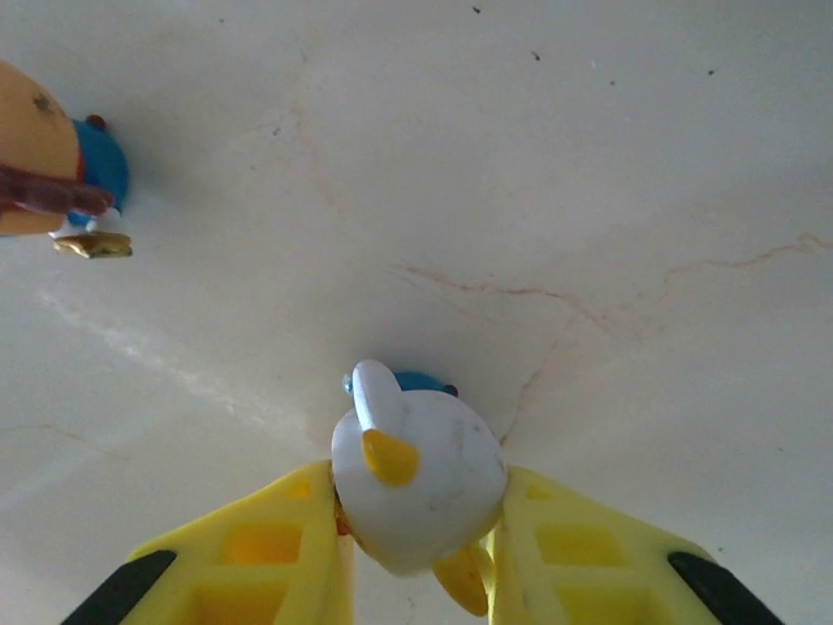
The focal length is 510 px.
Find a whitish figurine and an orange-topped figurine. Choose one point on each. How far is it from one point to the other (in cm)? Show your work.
Whitish figurine: at (418, 465), depth ~ 7.9 cm
Orange-topped figurine: at (65, 175), depth ~ 7.4 cm
Gap in the image plane ~ 6.8 cm
Depth gap = 7.9 - 7.4 = 0.5 cm
Distance = sqrt(gap in the image plane**2 + depth gap**2) = sqrt(6.8**2 + 0.5**2) = 6.8 cm
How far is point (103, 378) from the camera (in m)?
0.112
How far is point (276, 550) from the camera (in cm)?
7.2
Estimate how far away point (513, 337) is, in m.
0.109
